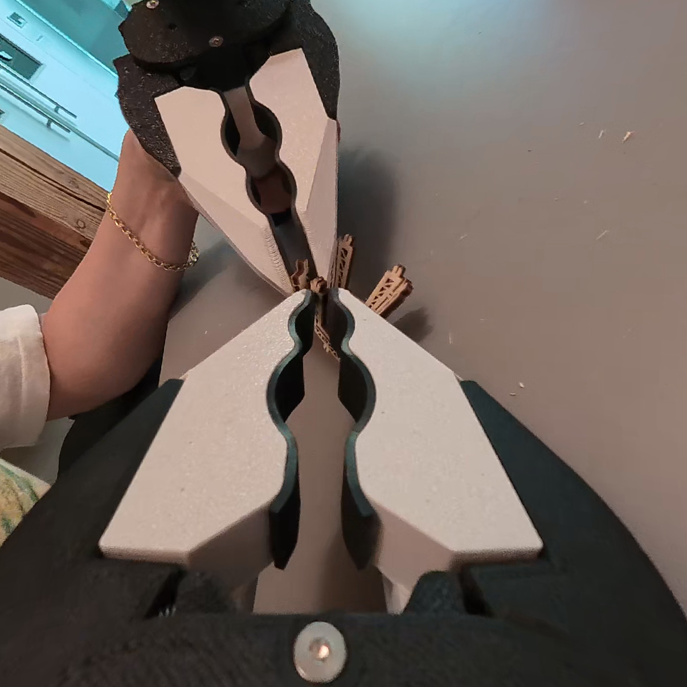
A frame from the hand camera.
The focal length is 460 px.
At what distance from the camera does the surface at (581, 363) appear? Use centimetres.
12.8
How much distance lies between the surface at (520, 302) and the surface at (534, 629), point to point? Use centimetres.
10.8
For this image, determine the depth of the surface at (559, 13). Use centimetres.
19.2
Please estimate how far the surface at (113, 335) lies from the surface at (581, 363). Use centimetres.
34.4
the surface at (290, 16) or the surface at (520, 302) nearer to camera
surface at (520, 302)
